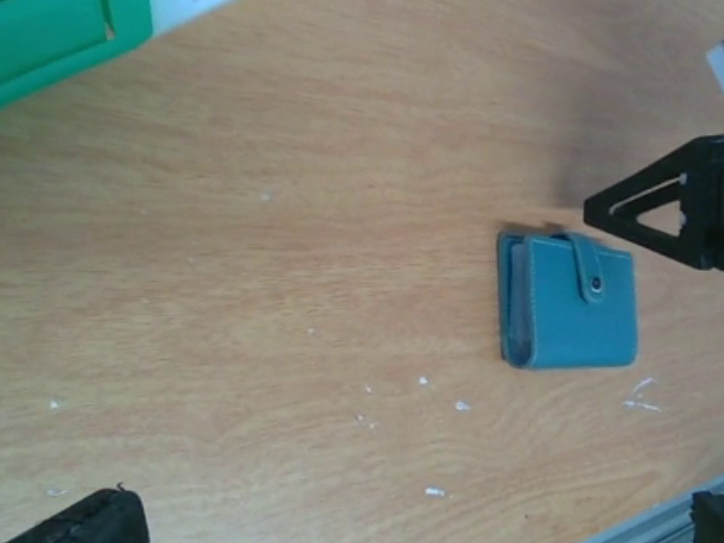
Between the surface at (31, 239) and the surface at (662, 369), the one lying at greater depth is the surface at (662, 369).
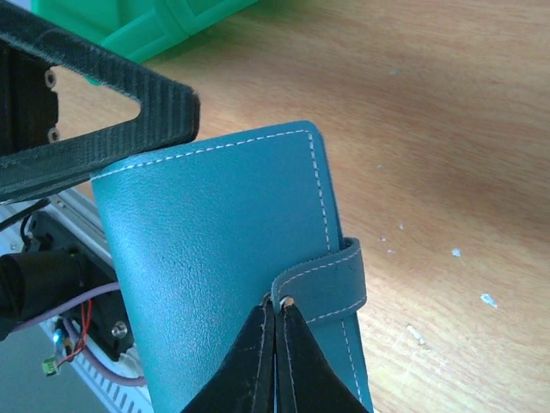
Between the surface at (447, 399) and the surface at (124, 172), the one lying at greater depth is the surface at (447, 399).
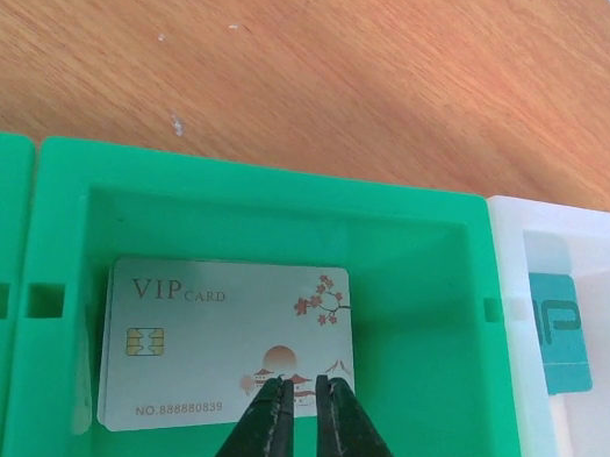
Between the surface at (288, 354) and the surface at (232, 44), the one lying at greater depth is the surface at (232, 44).
